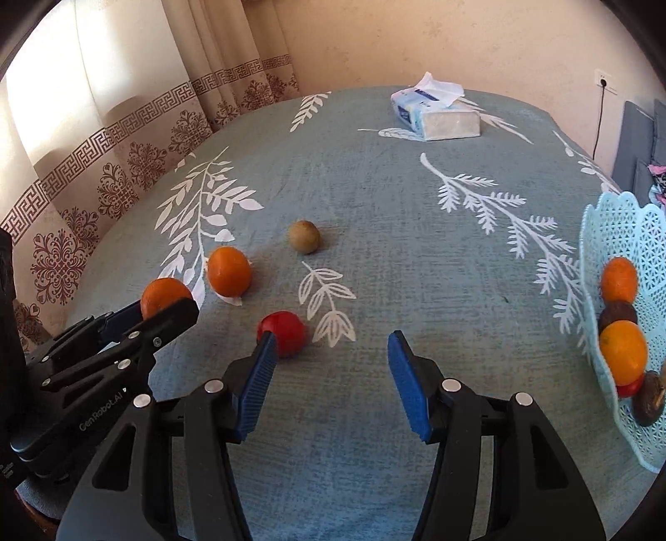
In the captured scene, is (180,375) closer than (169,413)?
No

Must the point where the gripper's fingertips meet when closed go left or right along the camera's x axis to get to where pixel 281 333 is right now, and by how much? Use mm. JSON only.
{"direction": "left", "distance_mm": 29}

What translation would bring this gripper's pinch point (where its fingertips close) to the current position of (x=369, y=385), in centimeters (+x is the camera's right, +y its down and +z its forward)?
(2.1, 2.5, 0.1)

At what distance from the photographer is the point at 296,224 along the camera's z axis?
19.8cm

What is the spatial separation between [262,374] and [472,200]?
0.22m

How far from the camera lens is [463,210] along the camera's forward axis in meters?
0.20

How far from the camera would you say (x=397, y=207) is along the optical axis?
0.22m

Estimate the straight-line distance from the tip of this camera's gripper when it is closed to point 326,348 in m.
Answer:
0.02

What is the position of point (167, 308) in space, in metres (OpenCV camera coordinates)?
(-0.092, 0.020, 0.124)

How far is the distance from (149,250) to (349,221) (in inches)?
10.13

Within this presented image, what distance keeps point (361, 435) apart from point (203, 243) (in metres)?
0.24

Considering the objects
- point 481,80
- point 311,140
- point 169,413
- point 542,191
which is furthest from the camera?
point 481,80

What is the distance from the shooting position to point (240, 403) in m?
0.07

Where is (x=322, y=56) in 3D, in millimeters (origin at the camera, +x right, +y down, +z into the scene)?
(-33, -921, 801)

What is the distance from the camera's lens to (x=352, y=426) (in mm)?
116

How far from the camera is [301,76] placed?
0.89 m

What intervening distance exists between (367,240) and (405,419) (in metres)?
0.14

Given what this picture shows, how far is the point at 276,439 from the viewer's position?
0.12 metres

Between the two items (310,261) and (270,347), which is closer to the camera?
(270,347)

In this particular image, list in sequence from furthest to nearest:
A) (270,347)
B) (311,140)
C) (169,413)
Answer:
(311,140) > (270,347) > (169,413)

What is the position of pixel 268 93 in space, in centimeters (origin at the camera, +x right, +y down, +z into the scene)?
(-20.0, -58.5, 66.7)

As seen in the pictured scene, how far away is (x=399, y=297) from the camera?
16.2 cm

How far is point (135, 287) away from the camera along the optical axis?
9.11 inches

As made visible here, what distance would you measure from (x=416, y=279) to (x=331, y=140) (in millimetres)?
265

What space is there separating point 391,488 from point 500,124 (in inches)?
18.73

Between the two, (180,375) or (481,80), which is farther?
(481,80)

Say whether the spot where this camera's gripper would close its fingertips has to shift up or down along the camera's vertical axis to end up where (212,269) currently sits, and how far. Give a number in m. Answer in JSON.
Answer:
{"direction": "up", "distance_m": 0.039}
